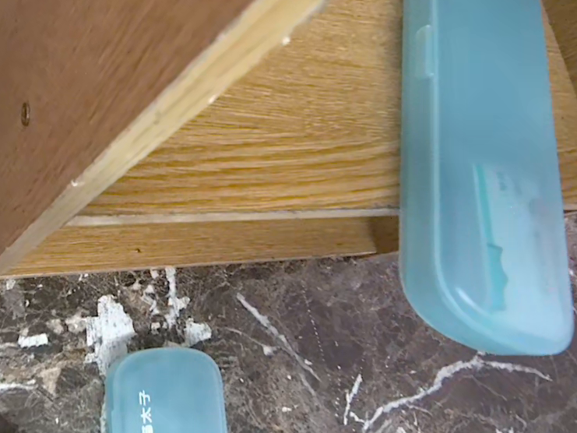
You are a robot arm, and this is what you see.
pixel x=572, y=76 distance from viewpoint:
14.0 in.
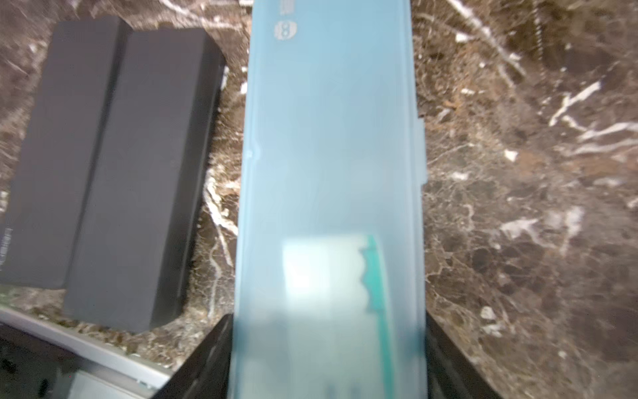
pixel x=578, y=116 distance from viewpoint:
5.4 in.
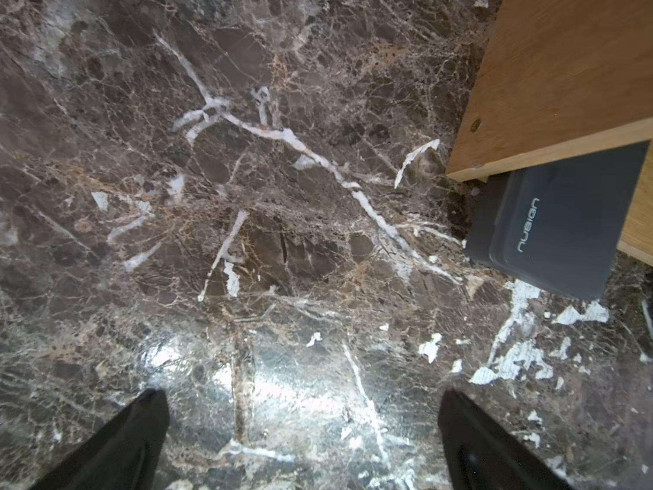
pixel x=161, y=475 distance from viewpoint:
6.4 in.
